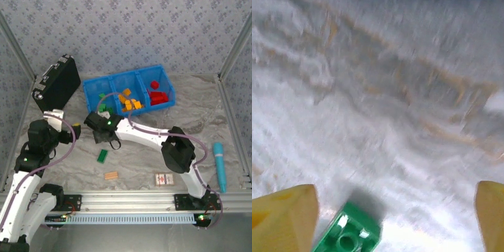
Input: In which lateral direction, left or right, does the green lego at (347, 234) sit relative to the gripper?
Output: Left
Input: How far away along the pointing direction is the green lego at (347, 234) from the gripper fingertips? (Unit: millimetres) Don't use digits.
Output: Thirty-five millimetres
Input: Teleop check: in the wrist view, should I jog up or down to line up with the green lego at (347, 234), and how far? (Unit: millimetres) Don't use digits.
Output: Seventy-one millimetres down
